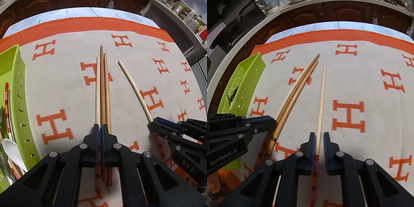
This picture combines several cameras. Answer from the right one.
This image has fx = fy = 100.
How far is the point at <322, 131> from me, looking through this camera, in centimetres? approximately 13.0 centimetres
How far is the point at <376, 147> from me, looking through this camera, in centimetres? approximately 9.8 centimetres
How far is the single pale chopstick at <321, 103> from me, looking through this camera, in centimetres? approximately 14.8 centimetres
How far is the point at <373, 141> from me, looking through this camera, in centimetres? approximately 10.2 centimetres
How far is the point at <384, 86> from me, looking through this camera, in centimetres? approximately 12.7 centimetres
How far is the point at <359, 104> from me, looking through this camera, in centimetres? approximately 12.9 centimetres
